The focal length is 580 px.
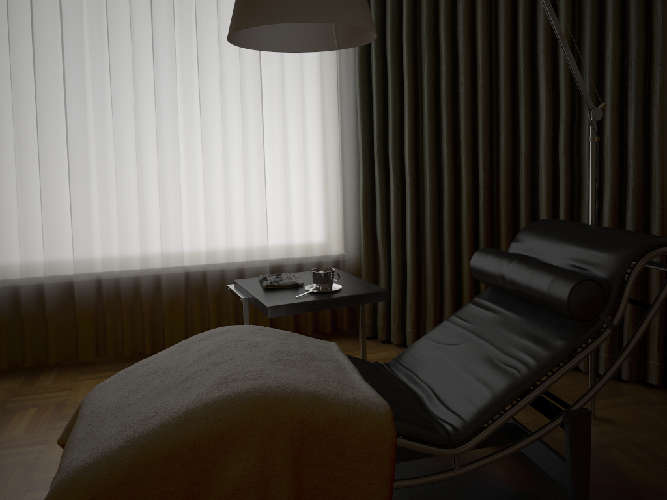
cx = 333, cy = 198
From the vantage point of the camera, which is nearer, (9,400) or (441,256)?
(9,400)

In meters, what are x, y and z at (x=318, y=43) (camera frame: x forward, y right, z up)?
(1.94, -0.05, 0.52)

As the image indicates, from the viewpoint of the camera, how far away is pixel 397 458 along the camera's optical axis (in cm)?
178

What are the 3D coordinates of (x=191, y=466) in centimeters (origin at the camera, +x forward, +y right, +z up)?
(131, -32, -61)

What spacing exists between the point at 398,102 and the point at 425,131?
0.22 m

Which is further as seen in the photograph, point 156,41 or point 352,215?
point 352,215

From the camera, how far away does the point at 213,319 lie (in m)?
3.13

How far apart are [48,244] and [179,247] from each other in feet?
2.08

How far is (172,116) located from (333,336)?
154cm

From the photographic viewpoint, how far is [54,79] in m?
2.87

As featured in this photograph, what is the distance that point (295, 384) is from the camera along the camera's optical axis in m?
1.43

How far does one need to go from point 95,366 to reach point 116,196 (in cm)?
89

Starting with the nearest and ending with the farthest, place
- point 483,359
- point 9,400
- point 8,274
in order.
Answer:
point 483,359 < point 9,400 < point 8,274

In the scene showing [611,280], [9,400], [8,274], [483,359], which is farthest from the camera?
[8,274]

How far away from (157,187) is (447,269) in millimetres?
1577

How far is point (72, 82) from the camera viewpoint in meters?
2.87

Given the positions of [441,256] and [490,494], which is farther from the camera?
[441,256]

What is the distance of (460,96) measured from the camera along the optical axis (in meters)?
2.89

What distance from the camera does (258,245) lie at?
10.4 ft

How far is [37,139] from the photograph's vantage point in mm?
2840

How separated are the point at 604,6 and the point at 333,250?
1836 millimetres

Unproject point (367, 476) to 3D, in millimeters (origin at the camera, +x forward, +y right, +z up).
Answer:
(1404, 82, -679)

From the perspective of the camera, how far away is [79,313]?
9.65 feet
